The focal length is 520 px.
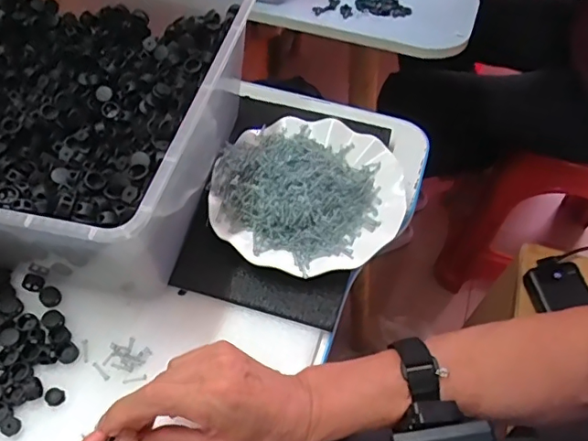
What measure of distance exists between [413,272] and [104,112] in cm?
98.1

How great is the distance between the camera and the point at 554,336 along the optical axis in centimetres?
37.5

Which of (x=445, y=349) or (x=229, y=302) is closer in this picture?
(x=445, y=349)

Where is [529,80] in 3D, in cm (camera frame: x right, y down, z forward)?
(36.7, -21.7, 82.4)

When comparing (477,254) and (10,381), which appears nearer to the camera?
(10,381)

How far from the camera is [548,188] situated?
3.016 feet

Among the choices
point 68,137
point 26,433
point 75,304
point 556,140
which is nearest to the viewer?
point 26,433

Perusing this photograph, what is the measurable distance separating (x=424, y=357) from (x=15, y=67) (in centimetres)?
49.0

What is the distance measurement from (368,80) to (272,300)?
0.44 m

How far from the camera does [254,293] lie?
466 millimetres

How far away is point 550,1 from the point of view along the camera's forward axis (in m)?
0.90

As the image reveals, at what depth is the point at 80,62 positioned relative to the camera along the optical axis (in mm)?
552

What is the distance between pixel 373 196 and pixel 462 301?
2.682ft

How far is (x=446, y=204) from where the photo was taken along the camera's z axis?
1.23 meters

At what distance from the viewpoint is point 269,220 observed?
1.571 feet

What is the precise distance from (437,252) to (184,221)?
94.9cm

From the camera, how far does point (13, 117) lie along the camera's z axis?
0.51 meters

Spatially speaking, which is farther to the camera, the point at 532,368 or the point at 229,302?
the point at 229,302

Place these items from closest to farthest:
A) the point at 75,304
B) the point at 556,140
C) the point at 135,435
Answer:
1. the point at 135,435
2. the point at 75,304
3. the point at 556,140

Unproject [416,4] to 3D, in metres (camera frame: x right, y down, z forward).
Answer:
(0.144, -0.253, 0.631)

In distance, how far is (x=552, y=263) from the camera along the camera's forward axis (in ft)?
2.31

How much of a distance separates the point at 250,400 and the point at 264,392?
17 millimetres

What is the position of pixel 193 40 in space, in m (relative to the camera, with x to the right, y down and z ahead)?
(-0.095, -0.169, 0.508)
